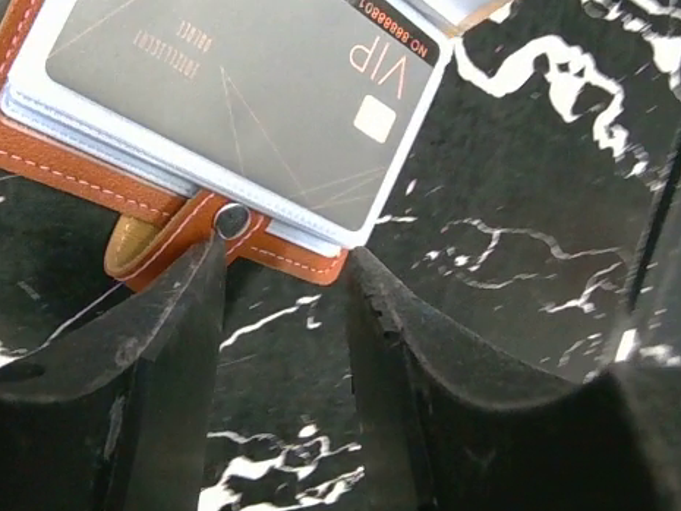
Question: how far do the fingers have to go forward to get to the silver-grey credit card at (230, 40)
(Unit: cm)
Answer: About 2.7 cm.

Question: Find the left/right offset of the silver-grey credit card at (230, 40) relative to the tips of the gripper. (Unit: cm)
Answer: Left by 1.0 cm.

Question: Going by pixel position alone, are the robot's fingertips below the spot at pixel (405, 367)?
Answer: No.

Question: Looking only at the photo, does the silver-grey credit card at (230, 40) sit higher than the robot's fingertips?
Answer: Yes.

